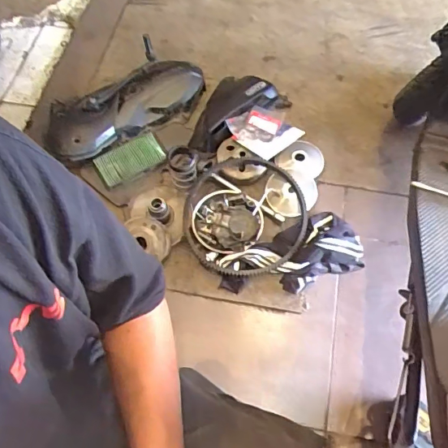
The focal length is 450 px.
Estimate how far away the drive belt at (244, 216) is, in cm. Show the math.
Opposite edges: (183, 216), (308, 216)
Actual span ≈ 28.0 cm
Apparent span = 308 − 183 = 125 px
Depth = focal length × actual span ÷ apparent span = 450 × 28.0 ÷ 125 = 100.8 cm
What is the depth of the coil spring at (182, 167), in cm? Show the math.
Opposite edges: (182, 145), (182, 189)
Actual span ≈ 9.8 cm
Apparent span = 189 − 145 = 44 px
Depth = focal length × actual span ÷ apparent span = 450 × 9.8 ÷ 44 = 100.2 cm
